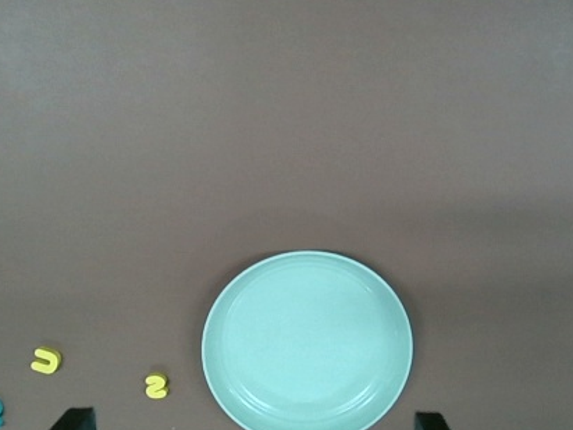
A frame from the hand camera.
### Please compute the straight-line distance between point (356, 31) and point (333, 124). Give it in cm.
Going straight from point (356, 31) to point (333, 124) covers 8.2 cm.

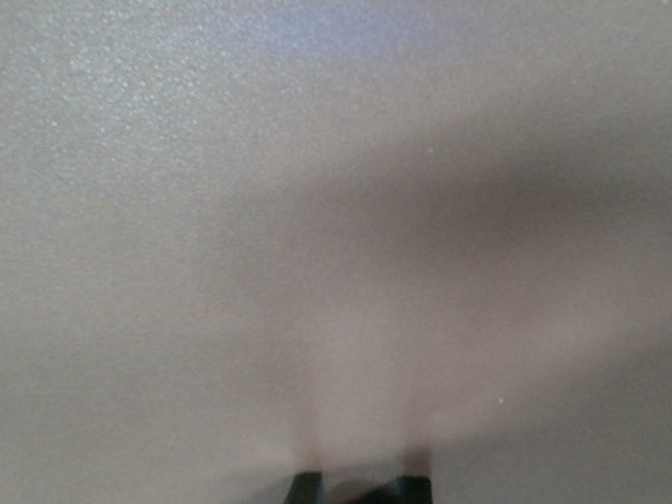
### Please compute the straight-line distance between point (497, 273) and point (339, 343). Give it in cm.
Going straight from point (497, 273) to point (339, 343) covers 4.2 cm.

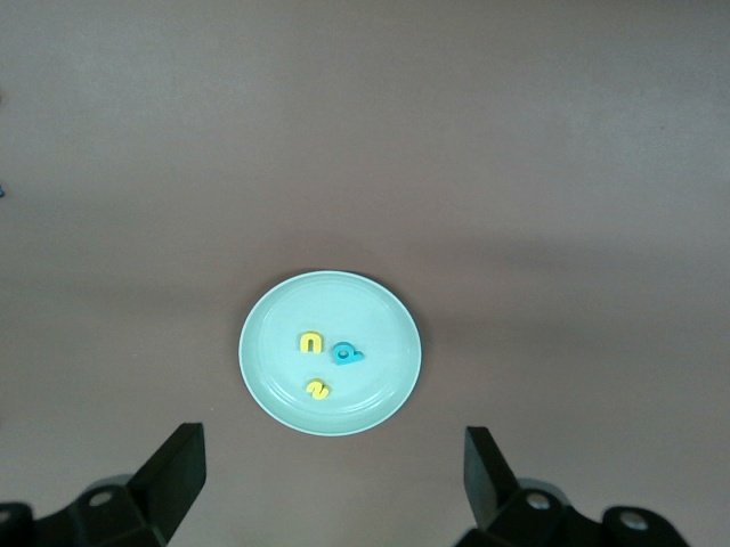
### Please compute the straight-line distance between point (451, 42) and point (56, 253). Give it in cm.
Going straight from point (451, 42) to point (56, 253) covers 46.2 cm.

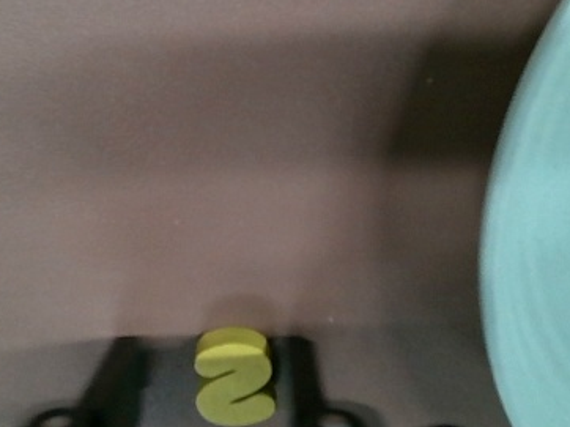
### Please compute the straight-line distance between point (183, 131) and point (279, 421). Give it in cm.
Going straight from point (183, 131) to point (279, 421) covers 8.3 cm.

